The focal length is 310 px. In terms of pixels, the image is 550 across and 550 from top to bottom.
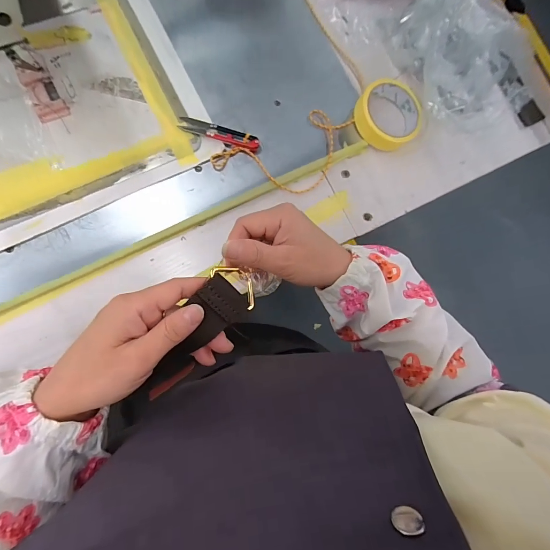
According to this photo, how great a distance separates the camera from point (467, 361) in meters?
0.282

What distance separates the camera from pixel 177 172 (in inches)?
15.93

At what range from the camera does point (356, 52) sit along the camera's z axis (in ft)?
1.510

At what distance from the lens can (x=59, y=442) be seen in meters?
0.192

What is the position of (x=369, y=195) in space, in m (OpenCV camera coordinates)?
(0.136, -0.115, 0.450)

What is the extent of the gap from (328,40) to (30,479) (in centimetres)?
58.9

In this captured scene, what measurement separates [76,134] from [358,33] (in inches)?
16.79

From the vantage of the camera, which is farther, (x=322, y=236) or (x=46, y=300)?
(x=46, y=300)

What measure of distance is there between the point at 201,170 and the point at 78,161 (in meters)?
0.149

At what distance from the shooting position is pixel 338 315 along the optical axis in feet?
0.897

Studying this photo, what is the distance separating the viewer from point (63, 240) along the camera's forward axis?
0.374m

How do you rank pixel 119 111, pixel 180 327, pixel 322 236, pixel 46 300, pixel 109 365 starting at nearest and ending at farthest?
pixel 109 365, pixel 180 327, pixel 322 236, pixel 46 300, pixel 119 111

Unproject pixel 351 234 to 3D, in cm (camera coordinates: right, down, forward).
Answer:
(10.6, -5.7, 43.6)

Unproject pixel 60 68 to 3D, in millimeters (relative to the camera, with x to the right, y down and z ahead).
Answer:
(-274, -263, 399)

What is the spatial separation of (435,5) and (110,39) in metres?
0.426

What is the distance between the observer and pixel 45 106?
385 millimetres

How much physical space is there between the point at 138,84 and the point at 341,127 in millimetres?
277

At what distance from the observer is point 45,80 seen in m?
0.394

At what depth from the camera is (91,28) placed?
0.415 metres

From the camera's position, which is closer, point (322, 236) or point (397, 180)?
point (322, 236)

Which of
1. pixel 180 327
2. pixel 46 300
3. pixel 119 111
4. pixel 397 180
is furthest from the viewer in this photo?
pixel 397 180

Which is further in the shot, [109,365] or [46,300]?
[46,300]

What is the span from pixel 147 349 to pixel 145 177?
10.80 inches
